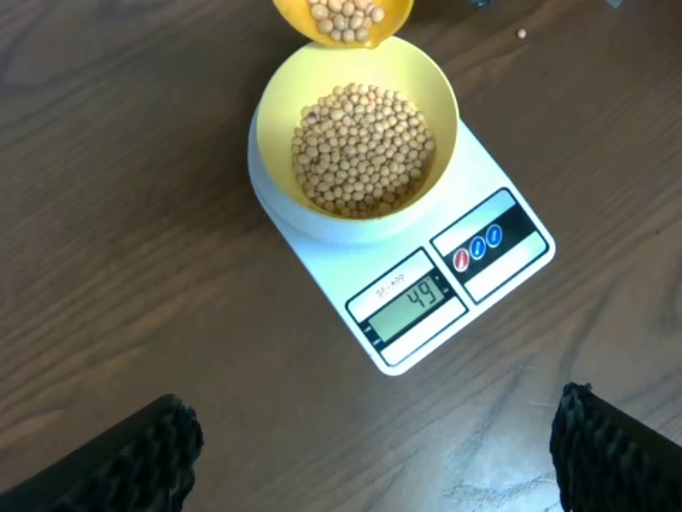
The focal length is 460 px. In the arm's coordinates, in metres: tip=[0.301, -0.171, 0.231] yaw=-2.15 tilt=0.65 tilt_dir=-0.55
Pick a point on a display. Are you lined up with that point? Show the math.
Display: pixel (408, 302)
Going straight down, the gripper lands at: (379, 370)
Error right in the picture ≈ 0.020 m
Error up in the picture ≈ 0.046 m
Picture right, in the arm's axes = (cos(yaw), sin(yaw)) = (cos(-2.15), sin(-2.15)) = (-0.547, -0.837)
Picture up, in the arm's axes = (-sin(yaw), cos(yaw)) = (0.837, -0.547)
Move = error right * picture right + error up * picture up = 0.020 * (-0.547, -0.837) + 0.046 * (0.837, -0.547) = (0.028, -0.042) m
Target = tip + move = (0.301, -0.171) + (0.028, -0.042) = (0.329, -0.213) m
Length of the move = sqrt(0.028^2 + (-0.042)^2) = 0.050 m
Lined up (within 0.02 m)? 0.050 >= 0.02, so no
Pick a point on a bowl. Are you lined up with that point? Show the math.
Bowl: pixel (436, 100)
Going straight down, the gripper lands at: (379, 370)
Error right in the picture ≈ 0.035 m
Error up in the picture ≈ 0.166 m
Picture right, in the arm's axes = (cos(yaw), sin(yaw)) = (cos(-2.15), sin(-2.15)) = (-0.547, -0.837)
Picture up, in the arm's axes = (-sin(yaw), cos(yaw)) = (0.837, -0.547)
Move = error right * picture right + error up * picture up = 0.035 * (-0.547, -0.837) + 0.166 * (0.837, -0.547) = (0.120, -0.120) m
Target = tip + move = (0.301, -0.171) + (0.120, -0.120) = (0.421, -0.291) m
Length of the move = sqrt(0.120^2 + (-0.120)^2) = 0.170 m
Lined up (within 0.02 m)? 0.170 >= 0.02, so no
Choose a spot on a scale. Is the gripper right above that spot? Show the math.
Scale: pixel (337, 263)
Going straight down, the gripper lands at: (379, 370)
Error right in the picture ≈ -0.029 m
Error up in the picture ≈ 0.072 m
Picture right, in the arm's axes = (cos(yaw), sin(yaw)) = (cos(-2.15), sin(-2.15)) = (-0.547, -0.837)
Picture up, in the arm's axes = (-sin(yaw), cos(yaw)) = (0.837, -0.547)
Move = error right * picture right + error up * picture up = -0.029 * (-0.547, -0.837) + 0.072 * (0.837, -0.547) = (0.076, -0.015) m
Target = tip + move = (0.301, -0.171) + (0.076, -0.015) = (0.377, -0.186) m
Length of the move = sqrt(0.076^2 + (-0.015)^2) = 0.077 m
Lined up (within 0.02 m)? 0.077 >= 0.02, so no
